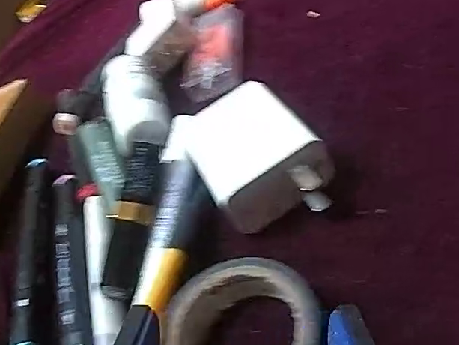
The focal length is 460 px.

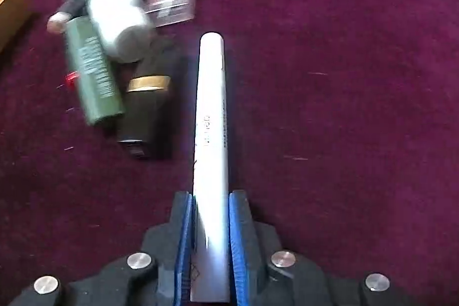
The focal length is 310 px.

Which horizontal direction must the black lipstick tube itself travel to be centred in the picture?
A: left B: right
B
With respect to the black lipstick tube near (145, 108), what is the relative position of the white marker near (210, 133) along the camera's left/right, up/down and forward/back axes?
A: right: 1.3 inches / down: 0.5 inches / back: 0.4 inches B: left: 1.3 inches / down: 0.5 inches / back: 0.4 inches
A
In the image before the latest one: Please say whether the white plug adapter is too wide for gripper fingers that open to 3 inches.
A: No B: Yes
A
